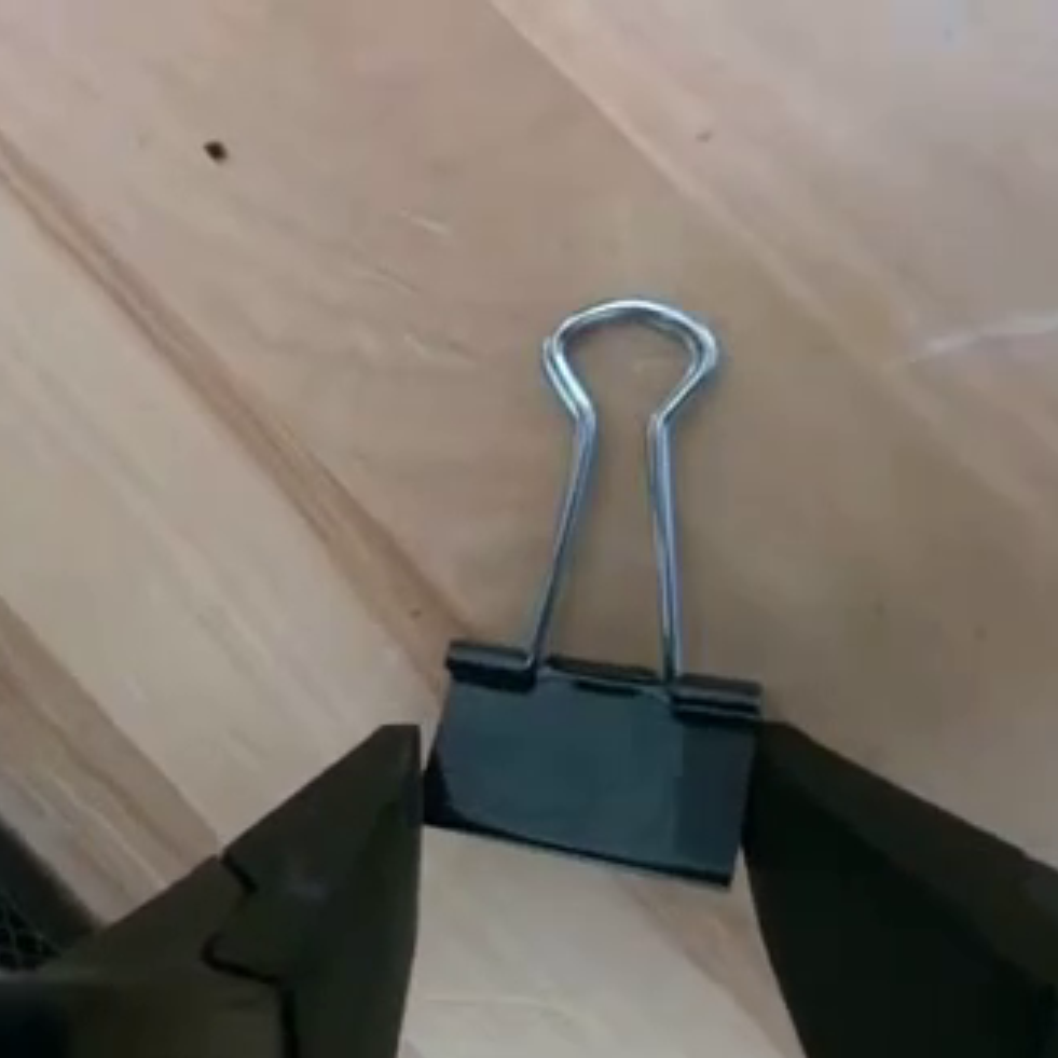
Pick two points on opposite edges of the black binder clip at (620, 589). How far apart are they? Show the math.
Real size ≈ 5.5 cm
Endpoints: (577, 853), (668, 304)
Size in pixels = √((668 - 577)² + (853 - 304)²) = 556 px
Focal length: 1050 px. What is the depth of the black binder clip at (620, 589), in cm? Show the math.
Distance = focal length × real size / size in pixels = 1050 × 5.5 / 556 = 10.4 cm
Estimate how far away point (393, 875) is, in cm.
8.5
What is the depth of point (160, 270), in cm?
11.0
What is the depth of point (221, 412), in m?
0.112
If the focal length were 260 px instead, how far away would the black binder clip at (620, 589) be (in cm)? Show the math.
Distance = focal length × real size / size in pixels = 260 × 5.5 / 556 = 2.6 cm
